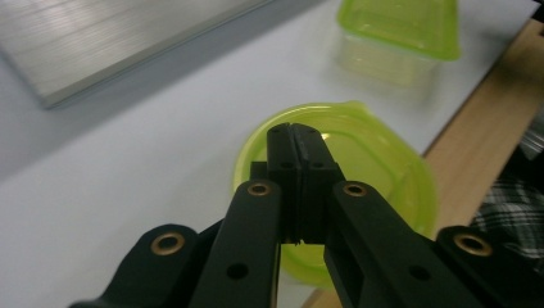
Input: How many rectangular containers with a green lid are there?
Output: One
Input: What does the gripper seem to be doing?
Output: Reaching for the round yellow-green item
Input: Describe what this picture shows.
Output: A black gripper is held over a round yellow-green plastic lid or container on a white table, with a clear container with a green lid and a flat silver object nearby.
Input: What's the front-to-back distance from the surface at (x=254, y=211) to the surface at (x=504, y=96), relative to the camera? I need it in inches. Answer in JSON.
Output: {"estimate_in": 9.3}
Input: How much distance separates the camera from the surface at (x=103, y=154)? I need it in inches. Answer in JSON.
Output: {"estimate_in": 8.4}
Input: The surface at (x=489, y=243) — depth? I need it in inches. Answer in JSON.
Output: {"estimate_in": 2.4}
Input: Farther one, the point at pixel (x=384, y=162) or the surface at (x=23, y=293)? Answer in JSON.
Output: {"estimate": "point at pixel (x=384, y=162)"}
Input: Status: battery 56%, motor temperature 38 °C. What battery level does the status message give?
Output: The battery level is 56%.
